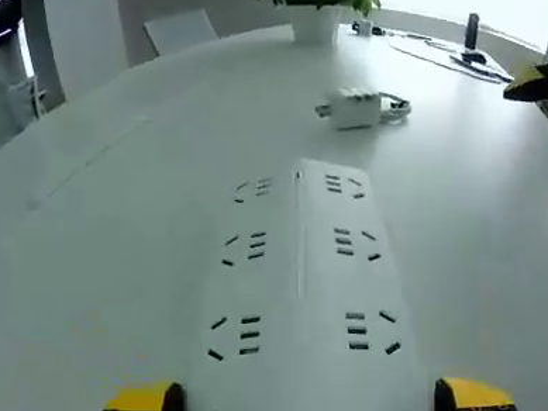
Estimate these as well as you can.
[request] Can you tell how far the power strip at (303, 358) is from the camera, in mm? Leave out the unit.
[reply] 93
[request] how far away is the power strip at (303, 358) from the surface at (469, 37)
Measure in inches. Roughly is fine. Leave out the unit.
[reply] 69
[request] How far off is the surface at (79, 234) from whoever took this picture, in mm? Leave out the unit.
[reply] 208
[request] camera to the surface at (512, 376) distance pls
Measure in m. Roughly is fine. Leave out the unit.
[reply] 0.09
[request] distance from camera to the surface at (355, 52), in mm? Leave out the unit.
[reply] 662
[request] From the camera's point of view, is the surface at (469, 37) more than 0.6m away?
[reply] Yes.
